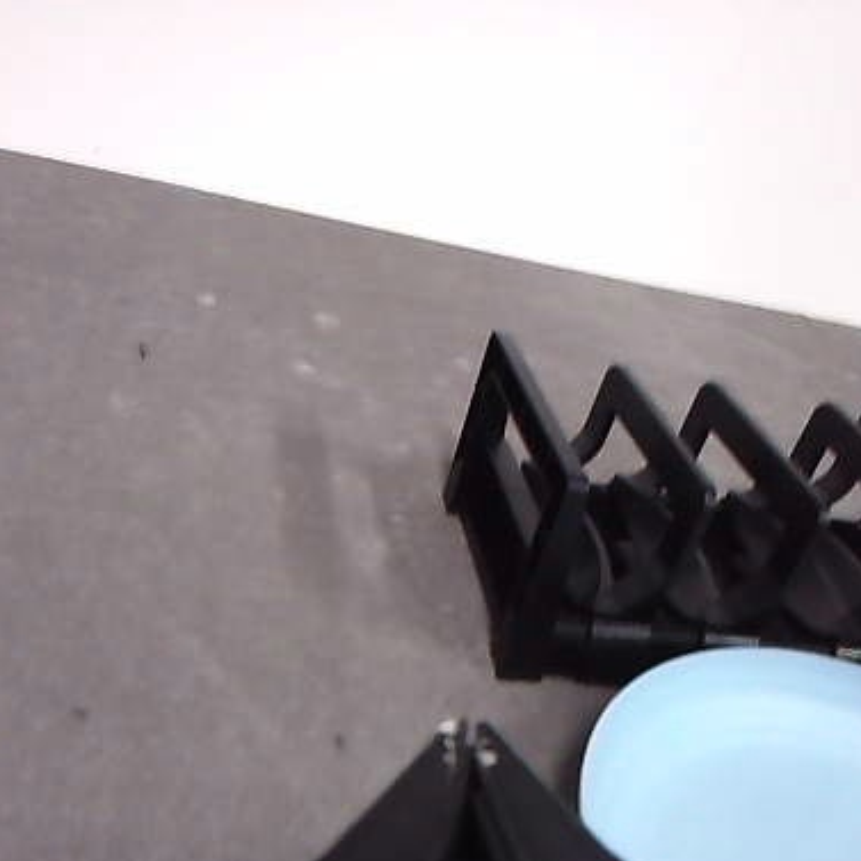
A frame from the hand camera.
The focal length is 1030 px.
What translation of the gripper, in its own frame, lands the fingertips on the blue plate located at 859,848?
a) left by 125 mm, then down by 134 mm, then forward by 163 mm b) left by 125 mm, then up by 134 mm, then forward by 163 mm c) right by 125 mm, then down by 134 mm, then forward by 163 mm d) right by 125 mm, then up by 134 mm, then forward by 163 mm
c) right by 125 mm, then down by 134 mm, then forward by 163 mm
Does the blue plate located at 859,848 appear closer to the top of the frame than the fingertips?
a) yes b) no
b) no
